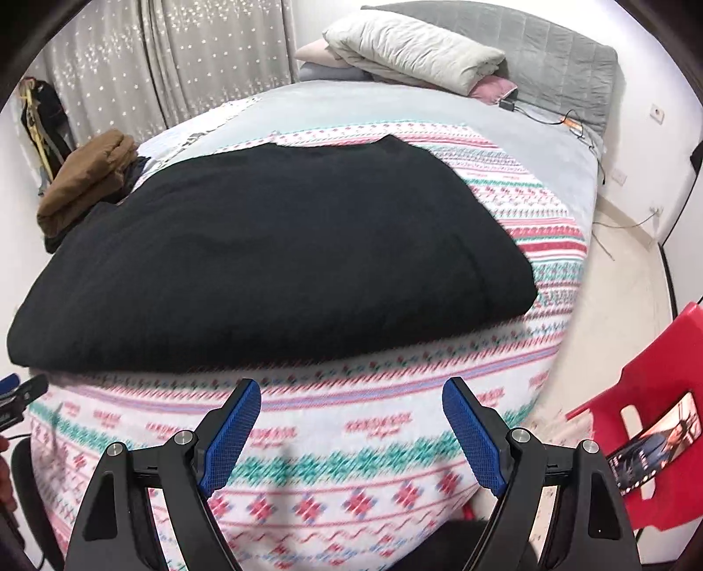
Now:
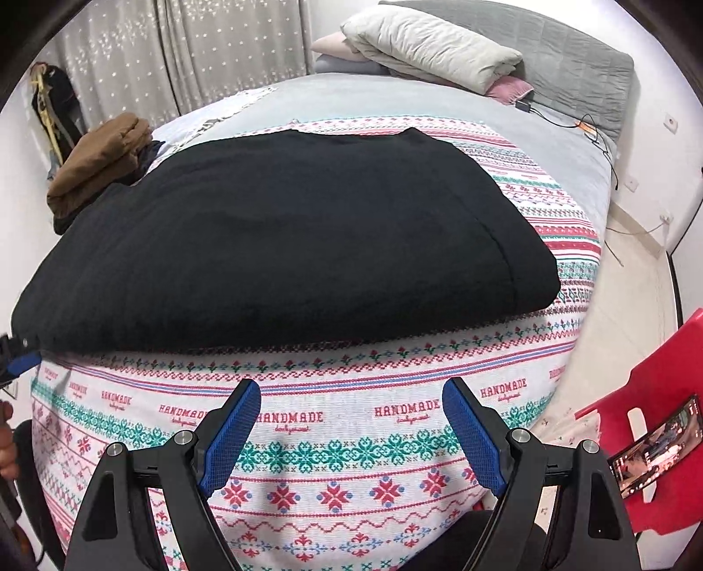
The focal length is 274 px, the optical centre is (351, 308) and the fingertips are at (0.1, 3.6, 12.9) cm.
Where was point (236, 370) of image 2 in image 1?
[215, 388]
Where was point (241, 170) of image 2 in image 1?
[220, 188]
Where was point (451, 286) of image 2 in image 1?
[422, 300]
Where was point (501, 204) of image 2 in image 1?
[474, 212]
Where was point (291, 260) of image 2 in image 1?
[265, 279]
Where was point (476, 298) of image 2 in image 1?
[449, 309]
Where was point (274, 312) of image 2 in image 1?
[249, 331]
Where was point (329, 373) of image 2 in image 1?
[302, 389]
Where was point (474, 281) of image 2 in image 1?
[446, 293]
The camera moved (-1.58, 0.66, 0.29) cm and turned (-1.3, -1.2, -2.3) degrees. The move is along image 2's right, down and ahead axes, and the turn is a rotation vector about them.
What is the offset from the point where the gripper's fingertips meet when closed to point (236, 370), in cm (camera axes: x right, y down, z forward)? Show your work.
Match in image 1: (215, 388)
Lens distortion: too large to triangulate
Depth by eye ≈ 17.1 cm
Right of the camera ≈ -7.8 cm
Down from the camera ≈ 4.2 cm
From the fingertips = (right, down, depth) − fingertips = (-7.8, 4.2, 17.1) − (0.1, 3.6, 12.9) = (-7.9, 0.6, 4.2) cm
If I closed now, would that point be between the fingertips? no
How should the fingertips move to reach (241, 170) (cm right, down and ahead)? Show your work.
Match in image 1: (220, 188)
Lens distortion: too large to triangulate
Depth by eye ≈ 25.6 cm
Right of the camera ≈ -12.1 cm
Down from the camera ≈ -15.2 cm
From the fingertips = (right, down, depth) − fingertips = (-12.1, -15.2, 25.6) − (0.1, 3.6, 12.9) = (-12.2, -18.8, 12.7) cm
If I closed now, would that point be between the fingertips? no
